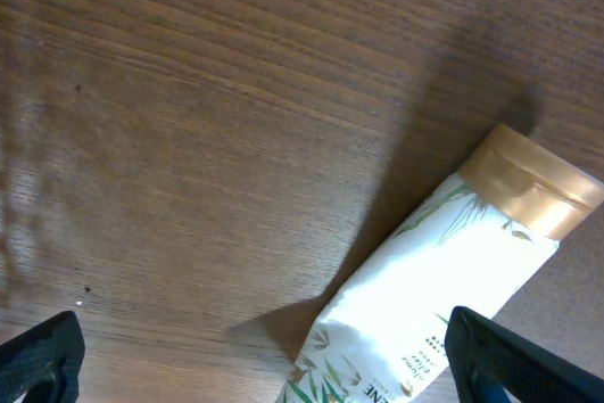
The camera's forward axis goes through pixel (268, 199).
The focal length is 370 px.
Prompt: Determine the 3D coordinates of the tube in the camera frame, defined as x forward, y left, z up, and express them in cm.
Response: (14.6, -8.7, -1.3)

